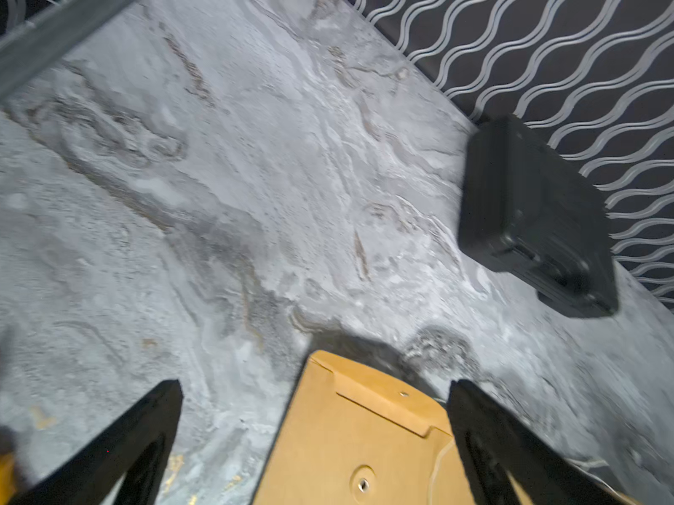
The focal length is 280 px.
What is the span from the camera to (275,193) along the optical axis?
0.26 m

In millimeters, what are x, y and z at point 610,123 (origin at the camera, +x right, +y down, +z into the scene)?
(393, -175, 428)

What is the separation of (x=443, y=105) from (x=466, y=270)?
229mm

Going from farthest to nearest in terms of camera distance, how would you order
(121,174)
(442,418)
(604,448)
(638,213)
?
(638,213) > (604,448) > (442,418) > (121,174)

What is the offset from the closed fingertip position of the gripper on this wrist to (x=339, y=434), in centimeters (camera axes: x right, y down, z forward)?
(0.8, 9.5, 14.4)

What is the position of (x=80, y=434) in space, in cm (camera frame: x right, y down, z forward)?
(-15.4, 10.3, 16.5)

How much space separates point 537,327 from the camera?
40.7 cm

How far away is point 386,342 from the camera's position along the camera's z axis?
28.6 cm

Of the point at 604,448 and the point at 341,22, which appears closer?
the point at 341,22

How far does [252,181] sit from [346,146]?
119 mm

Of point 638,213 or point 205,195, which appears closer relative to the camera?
point 205,195

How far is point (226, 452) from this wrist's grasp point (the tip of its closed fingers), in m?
0.15

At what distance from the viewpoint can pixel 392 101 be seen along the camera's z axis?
0.37 m

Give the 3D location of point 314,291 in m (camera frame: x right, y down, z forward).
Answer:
(-0.021, 0.033, 0.260)

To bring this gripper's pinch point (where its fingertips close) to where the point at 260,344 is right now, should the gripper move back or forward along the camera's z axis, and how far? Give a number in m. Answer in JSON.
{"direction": "forward", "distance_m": 0.130}

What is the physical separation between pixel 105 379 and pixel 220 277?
0.303 feet

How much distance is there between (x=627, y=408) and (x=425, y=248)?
42.3 centimetres

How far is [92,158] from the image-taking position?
194 mm

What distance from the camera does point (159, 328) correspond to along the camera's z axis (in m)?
0.20

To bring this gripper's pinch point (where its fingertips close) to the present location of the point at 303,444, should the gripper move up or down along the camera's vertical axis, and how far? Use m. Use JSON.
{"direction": "down", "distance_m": 0.093}

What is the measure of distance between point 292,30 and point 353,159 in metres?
0.16

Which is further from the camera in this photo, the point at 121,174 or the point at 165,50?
the point at 165,50

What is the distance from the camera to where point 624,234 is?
570 millimetres

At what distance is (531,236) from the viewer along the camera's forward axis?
330mm

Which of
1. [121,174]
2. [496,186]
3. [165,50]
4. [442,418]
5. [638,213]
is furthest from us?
[638,213]

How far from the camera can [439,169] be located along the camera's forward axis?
1.254 ft

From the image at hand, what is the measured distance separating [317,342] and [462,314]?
0.19 metres
